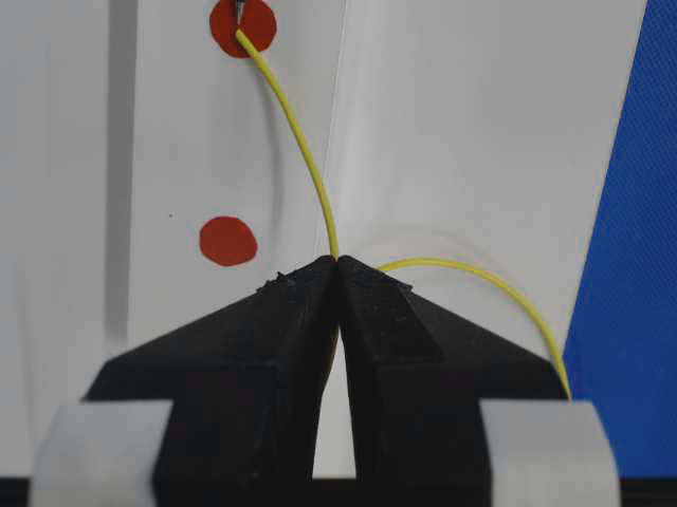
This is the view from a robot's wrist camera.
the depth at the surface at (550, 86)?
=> 20.6 cm
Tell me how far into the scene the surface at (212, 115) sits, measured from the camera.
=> 18.5 cm
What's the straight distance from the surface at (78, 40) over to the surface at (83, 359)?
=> 10.7 cm
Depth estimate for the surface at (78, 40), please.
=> 20.2 cm
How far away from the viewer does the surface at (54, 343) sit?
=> 23.2 cm
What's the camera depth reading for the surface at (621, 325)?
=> 23.2 cm
